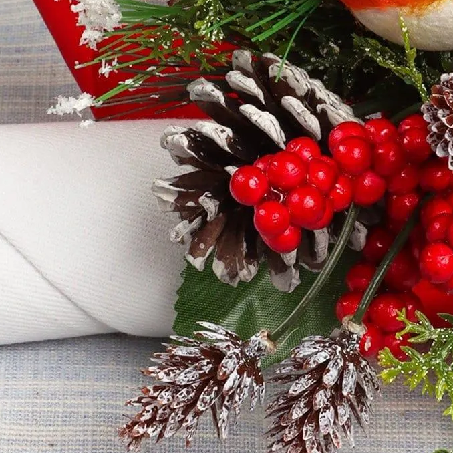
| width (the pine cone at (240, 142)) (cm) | 4 |
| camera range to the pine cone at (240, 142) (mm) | 449 |
